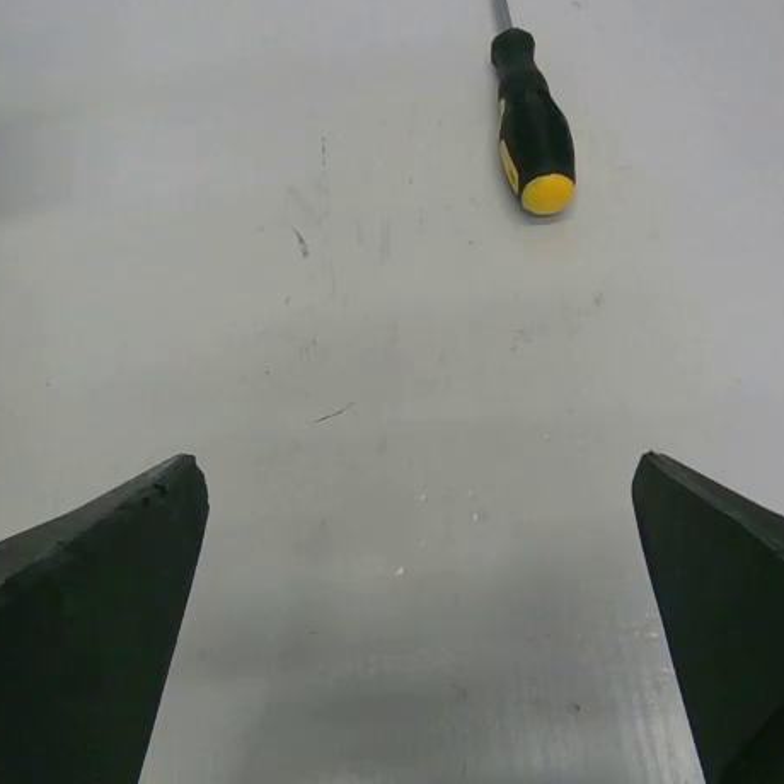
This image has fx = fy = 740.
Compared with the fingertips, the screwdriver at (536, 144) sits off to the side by 37 millimetres right.
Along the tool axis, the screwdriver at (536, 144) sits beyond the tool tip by 140 millimetres.
